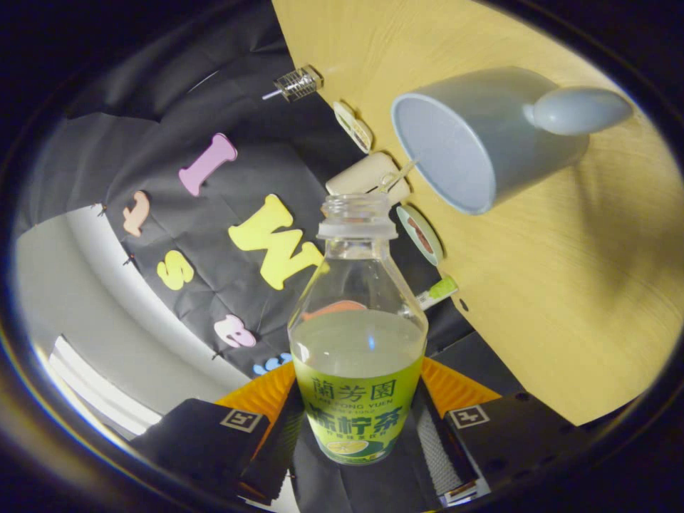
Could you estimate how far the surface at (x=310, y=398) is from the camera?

0.088 m

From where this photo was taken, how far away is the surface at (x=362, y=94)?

0.323 m

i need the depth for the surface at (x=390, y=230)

0.093 m

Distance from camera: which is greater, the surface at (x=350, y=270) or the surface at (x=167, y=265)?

the surface at (x=167, y=265)

